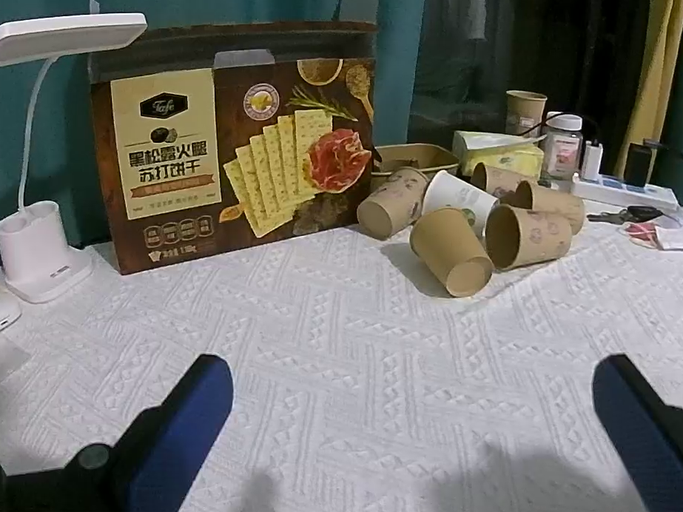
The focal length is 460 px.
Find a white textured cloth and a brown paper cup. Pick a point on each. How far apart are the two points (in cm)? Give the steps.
White textured cloth: at (414, 497), depth ≈ 25.1 cm
Brown paper cup: at (446, 243), depth ≈ 45.5 cm
Difference in the image plane ≈ 15.8 cm
Depth difference = 45.5 - 25.1 = 20.4 cm
Total distance = √(difference in the image plane² + depth difference²) = √(15.8² + 20.4²) = 25.8 cm
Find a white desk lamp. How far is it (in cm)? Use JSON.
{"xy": [44, 267], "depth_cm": 38.4}
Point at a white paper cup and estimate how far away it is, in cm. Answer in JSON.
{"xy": [446, 190], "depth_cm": 56.2}
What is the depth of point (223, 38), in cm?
40.4
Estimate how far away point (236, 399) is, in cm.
30.9
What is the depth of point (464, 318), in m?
0.427
